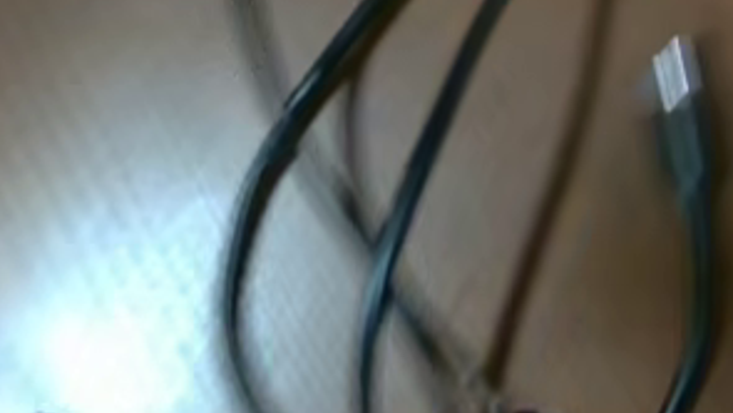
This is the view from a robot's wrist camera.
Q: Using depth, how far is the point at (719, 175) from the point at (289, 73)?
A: 10.5 centimetres.
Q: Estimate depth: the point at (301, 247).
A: 21.2 centimetres.
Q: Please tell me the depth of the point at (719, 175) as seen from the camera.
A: 19.3 centimetres.
